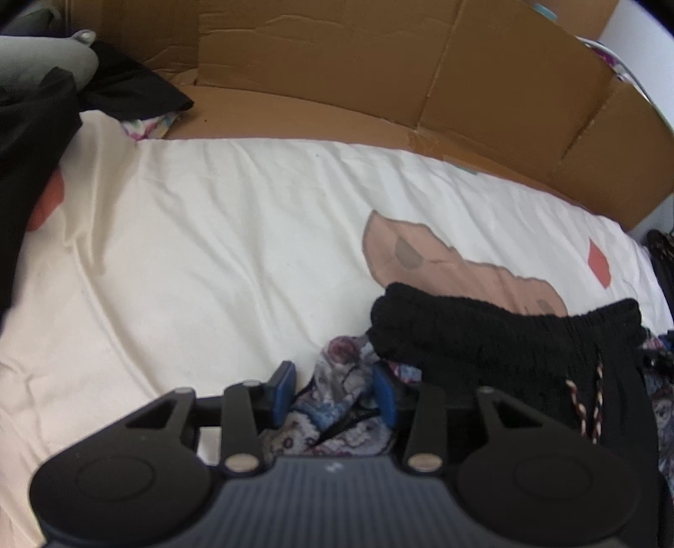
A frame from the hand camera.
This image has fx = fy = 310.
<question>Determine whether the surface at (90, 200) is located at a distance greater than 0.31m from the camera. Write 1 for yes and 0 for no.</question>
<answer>0</answer>
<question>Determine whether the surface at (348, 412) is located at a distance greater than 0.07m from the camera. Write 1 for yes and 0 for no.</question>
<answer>1</answer>
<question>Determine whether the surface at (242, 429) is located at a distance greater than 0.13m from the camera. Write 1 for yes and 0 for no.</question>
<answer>0</answer>
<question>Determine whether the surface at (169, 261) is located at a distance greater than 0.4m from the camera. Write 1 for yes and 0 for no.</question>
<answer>0</answer>
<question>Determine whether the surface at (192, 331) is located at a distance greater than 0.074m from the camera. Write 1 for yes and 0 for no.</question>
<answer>1</answer>
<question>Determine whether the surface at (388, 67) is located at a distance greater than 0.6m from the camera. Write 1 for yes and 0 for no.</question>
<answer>0</answer>
